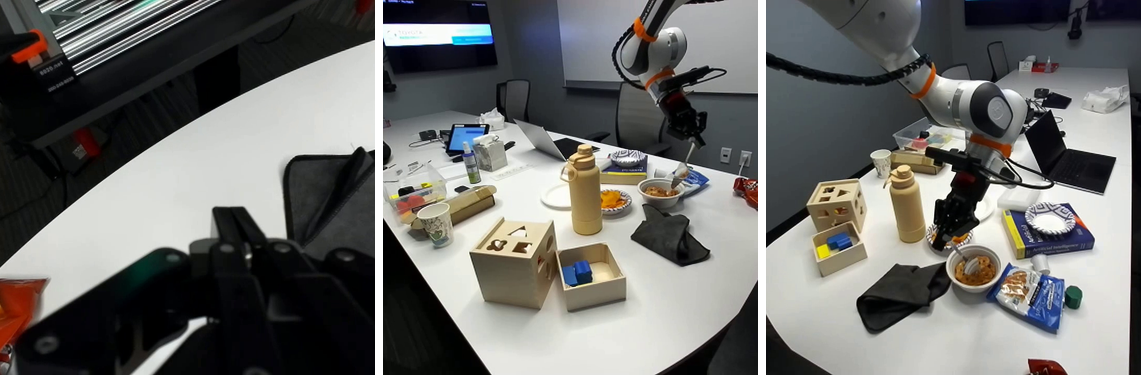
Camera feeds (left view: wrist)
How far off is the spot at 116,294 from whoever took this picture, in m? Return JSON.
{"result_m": 0.10}
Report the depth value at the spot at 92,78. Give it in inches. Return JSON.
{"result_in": 16}
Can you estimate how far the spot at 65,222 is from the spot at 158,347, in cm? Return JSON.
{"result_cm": 35}
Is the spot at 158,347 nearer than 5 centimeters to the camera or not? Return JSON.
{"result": false}
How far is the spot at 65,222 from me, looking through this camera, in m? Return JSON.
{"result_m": 0.44}
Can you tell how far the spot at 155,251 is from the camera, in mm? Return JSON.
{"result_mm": 123}
